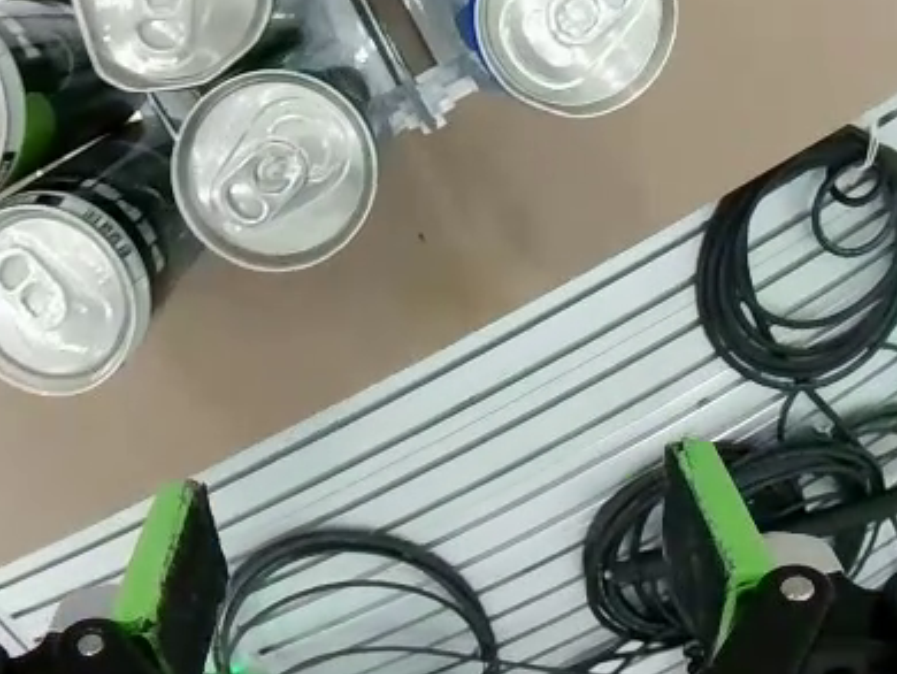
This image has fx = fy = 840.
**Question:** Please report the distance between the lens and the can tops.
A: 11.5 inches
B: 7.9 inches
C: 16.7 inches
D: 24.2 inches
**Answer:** B

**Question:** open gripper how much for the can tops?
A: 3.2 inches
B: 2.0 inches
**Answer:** B

